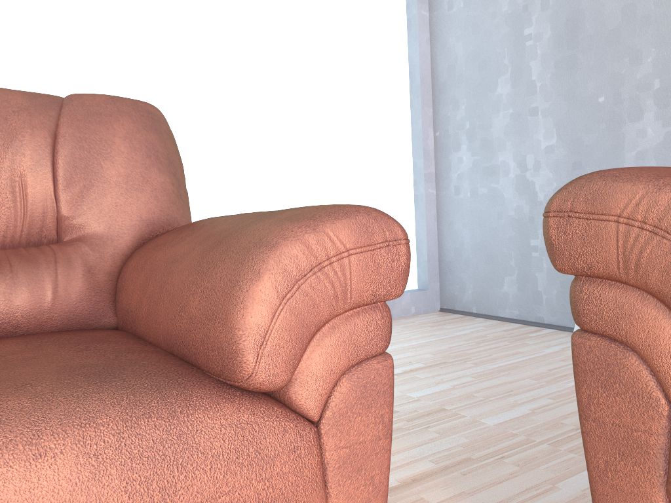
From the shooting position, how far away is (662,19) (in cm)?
234

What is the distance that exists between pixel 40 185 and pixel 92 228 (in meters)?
0.12

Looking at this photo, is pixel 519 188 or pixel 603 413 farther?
pixel 519 188

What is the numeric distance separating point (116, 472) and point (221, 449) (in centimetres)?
11

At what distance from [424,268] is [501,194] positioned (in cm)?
68

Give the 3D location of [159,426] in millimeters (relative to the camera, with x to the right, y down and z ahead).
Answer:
(-188, 188, 622)

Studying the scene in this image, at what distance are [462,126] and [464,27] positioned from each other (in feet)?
1.76

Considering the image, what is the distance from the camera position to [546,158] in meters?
2.84

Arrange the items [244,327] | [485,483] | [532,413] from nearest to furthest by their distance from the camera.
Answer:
[244,327]
[485,483]
[532,413]

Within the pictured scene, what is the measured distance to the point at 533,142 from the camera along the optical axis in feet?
9.51

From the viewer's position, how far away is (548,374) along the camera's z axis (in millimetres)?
2096

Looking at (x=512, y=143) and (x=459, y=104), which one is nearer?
(x=512, y=143)

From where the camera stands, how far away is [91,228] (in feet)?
3.83

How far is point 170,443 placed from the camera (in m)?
0.62

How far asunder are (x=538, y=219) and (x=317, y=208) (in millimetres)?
2355

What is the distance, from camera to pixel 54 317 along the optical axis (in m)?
1.01

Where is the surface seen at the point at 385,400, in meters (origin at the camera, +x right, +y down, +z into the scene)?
(0.07, 0.20, 0.79)

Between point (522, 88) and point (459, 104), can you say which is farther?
point (459, 104)

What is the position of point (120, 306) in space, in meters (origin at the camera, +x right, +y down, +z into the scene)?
(-0.41, 0.11, 1.10)

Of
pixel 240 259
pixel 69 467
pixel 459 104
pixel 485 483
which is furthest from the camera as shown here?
pixel 459 104

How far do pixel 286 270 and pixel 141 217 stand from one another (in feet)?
2.10

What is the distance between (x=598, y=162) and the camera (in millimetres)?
2614

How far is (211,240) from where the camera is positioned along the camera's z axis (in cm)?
90
